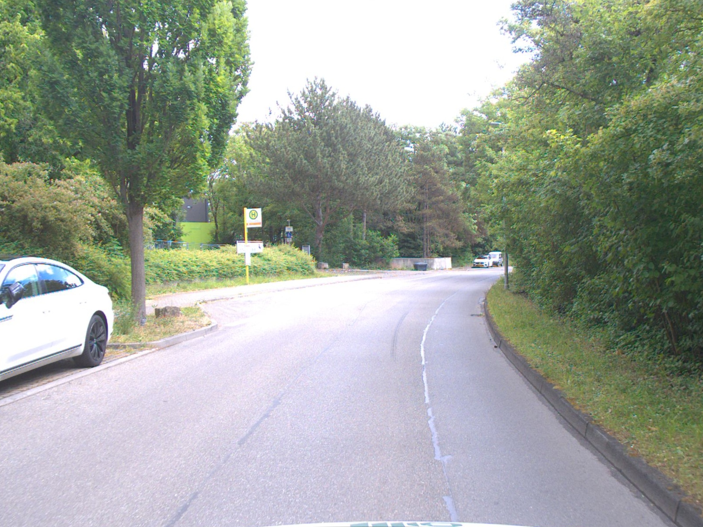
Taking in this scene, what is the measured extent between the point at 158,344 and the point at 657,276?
761 cm

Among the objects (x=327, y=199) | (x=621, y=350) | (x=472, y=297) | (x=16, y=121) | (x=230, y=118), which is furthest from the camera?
(x=327, y=199)

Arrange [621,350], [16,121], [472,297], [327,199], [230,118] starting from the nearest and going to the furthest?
[621,350] < [230,118] < [16,121] < [472,297] < [327,199]

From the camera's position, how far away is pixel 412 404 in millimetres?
7603

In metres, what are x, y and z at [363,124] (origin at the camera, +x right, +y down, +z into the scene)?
(1.06, -11.34, 60.57)

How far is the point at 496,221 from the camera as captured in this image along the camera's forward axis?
22657 mm

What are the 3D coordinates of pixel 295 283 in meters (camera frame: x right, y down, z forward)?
(-2.72, 0.92, 34.66)

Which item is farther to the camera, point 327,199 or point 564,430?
point 327,199

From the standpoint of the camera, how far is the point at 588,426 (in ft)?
20.8

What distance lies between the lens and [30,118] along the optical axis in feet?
71.6

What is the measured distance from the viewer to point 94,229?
1915 cm

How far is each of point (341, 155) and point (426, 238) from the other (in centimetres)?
1946

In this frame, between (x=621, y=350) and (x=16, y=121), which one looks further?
(x=16, y=121)

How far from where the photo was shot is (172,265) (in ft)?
93.9

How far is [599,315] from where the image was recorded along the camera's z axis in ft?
40.5

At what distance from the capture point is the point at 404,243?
75.5 m

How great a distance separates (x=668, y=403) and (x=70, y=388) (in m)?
6.40

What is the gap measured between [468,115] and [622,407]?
23.4 metres

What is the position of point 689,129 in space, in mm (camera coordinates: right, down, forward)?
(3484, -1321, 7234)

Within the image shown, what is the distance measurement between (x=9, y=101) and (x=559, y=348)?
663 inches

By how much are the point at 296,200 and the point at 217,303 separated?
41271 mm

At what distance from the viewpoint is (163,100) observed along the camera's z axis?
1229 cm

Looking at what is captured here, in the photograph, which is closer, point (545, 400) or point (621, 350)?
point (545, 400)
